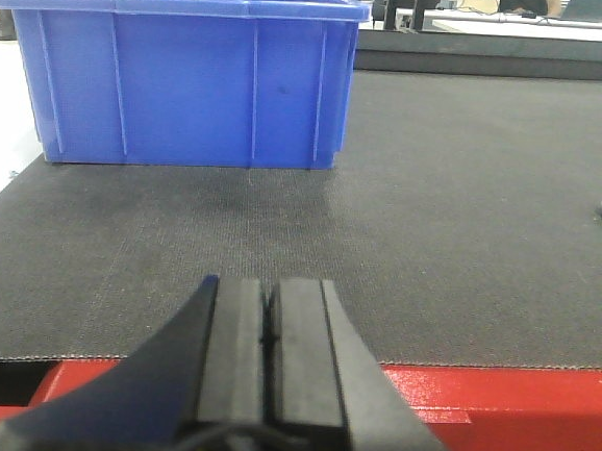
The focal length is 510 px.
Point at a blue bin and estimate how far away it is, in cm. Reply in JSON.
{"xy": [151, 70], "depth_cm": 50.3}
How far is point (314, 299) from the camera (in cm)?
10.5
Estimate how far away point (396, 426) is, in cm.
7.1
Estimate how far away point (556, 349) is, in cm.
30.9
